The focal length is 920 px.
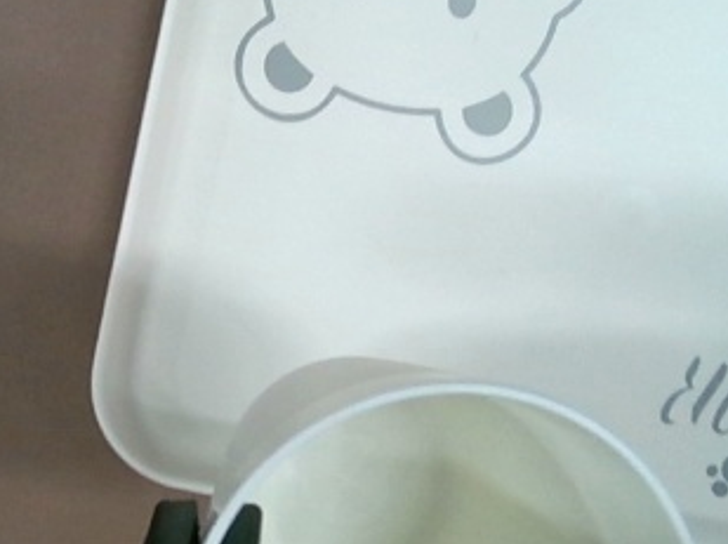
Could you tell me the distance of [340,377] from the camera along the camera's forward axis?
0.21 metres

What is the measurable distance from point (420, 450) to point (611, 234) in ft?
0.38

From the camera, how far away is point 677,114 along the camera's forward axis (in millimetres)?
289

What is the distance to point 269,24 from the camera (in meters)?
0.27

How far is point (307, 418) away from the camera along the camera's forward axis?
155mm

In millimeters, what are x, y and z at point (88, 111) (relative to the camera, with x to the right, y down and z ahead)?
(-84, -49, 269)

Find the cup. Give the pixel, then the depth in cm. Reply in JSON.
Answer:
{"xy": [465, 542], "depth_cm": 20.9}

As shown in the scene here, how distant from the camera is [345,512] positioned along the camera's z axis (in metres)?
0.21

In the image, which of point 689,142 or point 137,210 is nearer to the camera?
point 137,210

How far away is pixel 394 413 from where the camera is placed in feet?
0.70

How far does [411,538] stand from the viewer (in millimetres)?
214

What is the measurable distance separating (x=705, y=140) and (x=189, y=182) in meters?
0.16

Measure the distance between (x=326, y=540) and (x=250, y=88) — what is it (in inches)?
5.24

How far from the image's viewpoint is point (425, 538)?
0.21 metres

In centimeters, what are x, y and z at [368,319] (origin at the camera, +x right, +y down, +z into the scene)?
(0.1, 1.4, 28.7)

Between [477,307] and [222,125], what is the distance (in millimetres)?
97

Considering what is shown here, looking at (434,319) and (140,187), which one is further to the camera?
(434,319)
